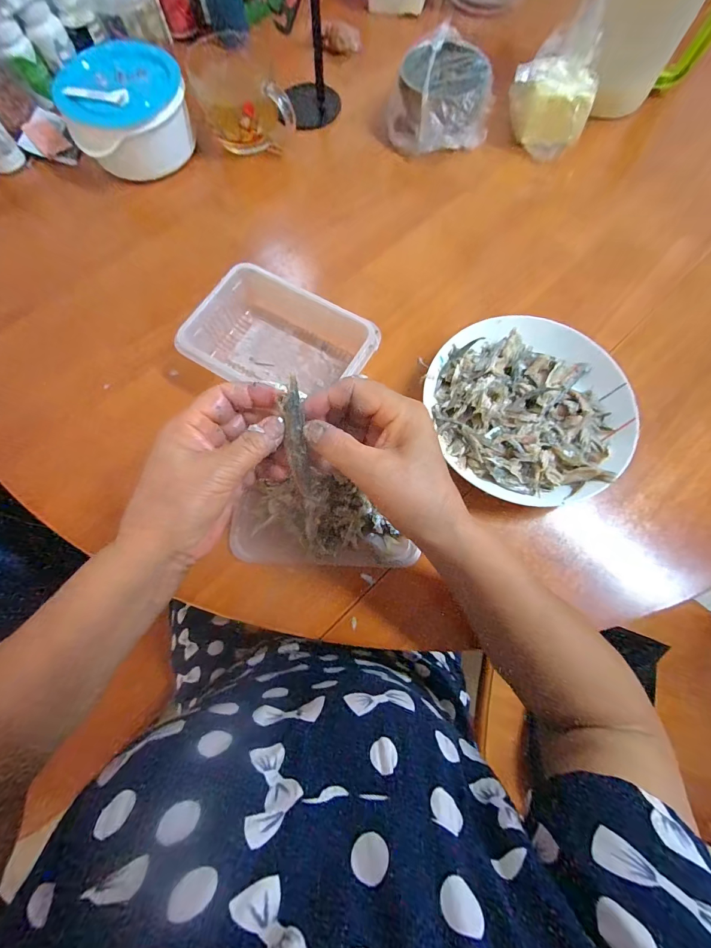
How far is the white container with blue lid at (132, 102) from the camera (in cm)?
47.7
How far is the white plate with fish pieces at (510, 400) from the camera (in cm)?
36.7
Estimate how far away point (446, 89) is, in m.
0.46
